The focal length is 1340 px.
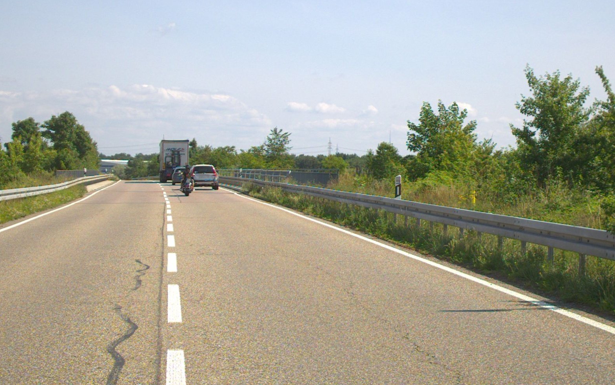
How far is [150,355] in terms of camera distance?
10.7 meters

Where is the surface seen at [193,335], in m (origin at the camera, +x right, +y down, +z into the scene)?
(-0.99, 1.24, 11.75)

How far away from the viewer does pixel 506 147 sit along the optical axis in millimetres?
54243

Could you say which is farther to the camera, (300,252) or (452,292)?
(300,252)

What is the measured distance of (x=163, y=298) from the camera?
15125 mm

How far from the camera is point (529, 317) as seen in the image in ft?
43.8

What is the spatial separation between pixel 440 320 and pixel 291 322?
57.1 inches

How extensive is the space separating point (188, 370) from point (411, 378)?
1.63 meters

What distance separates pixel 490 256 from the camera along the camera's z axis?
62.6 feet

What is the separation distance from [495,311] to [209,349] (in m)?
3.92

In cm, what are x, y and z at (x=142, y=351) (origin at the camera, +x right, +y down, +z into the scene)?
(-134, 127, 1089)

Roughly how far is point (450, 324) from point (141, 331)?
2.92 m

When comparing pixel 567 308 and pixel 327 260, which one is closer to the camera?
pixel 567 308

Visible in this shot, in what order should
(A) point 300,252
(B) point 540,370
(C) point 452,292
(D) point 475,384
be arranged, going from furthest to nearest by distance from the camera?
(A) point 300,252 → (C) point 452,292 → (B) point 540,370 → (D) point 475,384

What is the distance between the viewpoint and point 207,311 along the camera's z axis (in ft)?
45.5

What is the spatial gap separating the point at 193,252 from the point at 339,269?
433cm

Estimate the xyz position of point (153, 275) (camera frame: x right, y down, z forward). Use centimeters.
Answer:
(-207, 111, 1811)

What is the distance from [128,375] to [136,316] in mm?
3799

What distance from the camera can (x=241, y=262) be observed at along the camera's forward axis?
67.3ft

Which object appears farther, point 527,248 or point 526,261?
point 527,248

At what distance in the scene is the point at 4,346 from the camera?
11.1m

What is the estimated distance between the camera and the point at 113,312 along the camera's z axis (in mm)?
13667

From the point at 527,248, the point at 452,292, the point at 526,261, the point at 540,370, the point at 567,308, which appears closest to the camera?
the point at 540,370
